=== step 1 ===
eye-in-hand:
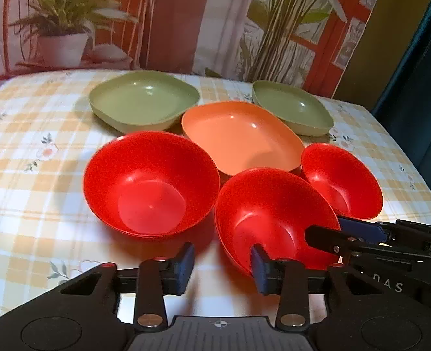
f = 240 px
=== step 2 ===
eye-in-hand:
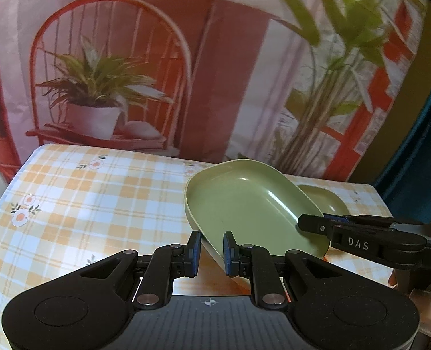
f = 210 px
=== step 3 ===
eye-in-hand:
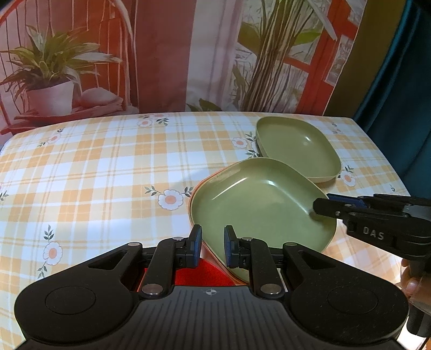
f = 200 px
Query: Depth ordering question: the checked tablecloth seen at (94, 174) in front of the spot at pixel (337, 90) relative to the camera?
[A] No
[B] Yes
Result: B
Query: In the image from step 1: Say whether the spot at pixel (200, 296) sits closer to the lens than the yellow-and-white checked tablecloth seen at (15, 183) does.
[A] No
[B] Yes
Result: B
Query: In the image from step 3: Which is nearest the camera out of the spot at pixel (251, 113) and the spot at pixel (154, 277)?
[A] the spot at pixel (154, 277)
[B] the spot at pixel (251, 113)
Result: A
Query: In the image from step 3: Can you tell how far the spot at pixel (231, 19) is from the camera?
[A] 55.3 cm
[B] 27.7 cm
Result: B
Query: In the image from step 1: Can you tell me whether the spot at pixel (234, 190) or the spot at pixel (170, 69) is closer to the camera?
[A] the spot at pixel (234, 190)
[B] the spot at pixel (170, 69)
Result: A
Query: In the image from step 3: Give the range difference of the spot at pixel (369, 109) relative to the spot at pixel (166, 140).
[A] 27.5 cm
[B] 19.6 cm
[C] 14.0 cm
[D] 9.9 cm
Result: B
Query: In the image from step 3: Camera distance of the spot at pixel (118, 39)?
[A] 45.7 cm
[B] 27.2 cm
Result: B
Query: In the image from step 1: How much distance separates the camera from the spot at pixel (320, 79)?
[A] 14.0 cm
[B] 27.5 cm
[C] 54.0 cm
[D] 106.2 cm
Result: C
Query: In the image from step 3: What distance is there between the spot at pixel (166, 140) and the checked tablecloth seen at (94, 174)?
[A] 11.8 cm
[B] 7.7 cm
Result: A
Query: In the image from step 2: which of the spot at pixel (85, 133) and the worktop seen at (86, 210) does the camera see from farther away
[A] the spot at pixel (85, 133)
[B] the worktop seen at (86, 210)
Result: A
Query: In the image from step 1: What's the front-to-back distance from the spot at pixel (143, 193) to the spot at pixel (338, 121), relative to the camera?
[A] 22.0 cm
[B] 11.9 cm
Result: A
